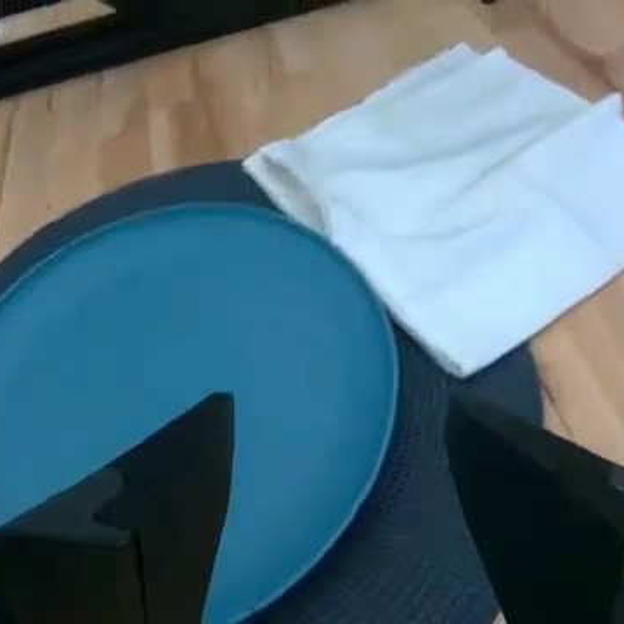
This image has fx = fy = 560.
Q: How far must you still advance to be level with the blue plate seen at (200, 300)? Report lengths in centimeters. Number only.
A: 24.1
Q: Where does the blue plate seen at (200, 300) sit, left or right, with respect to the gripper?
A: left
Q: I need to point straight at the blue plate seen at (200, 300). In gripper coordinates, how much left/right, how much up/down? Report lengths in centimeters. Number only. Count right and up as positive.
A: [-6.5, -6.1]
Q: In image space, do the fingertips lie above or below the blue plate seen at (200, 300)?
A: below
